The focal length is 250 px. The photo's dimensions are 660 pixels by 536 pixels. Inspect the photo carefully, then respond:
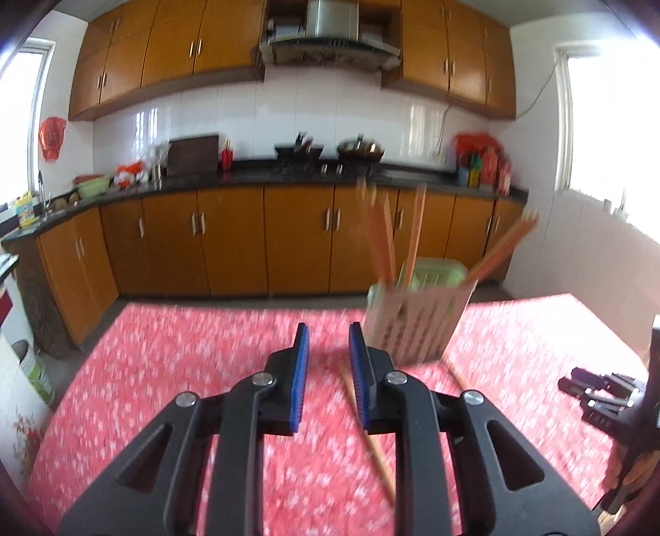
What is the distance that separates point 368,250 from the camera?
1545mm

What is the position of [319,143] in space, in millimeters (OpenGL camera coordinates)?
(-74, 937, -1725)

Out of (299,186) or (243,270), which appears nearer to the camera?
(299,186)

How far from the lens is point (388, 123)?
172.0 cm

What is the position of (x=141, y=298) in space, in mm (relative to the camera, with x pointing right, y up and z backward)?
(-1343, -211, -1445)

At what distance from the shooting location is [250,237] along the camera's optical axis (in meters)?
1.391

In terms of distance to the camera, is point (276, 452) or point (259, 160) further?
point (259, 160)

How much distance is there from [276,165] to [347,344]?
5.410ft

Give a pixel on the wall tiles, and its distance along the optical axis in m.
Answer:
[330, 111], 1.632 m

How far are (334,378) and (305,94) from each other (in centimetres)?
189.7

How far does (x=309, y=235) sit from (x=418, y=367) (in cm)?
117.4

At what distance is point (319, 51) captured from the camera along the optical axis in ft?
3.750

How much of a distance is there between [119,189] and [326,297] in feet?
5.721

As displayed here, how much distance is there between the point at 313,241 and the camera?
4.805ft

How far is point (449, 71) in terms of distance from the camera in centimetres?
124.2

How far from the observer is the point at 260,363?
0.342 meters

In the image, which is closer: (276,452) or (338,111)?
(276,452)

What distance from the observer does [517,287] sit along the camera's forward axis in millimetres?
1697
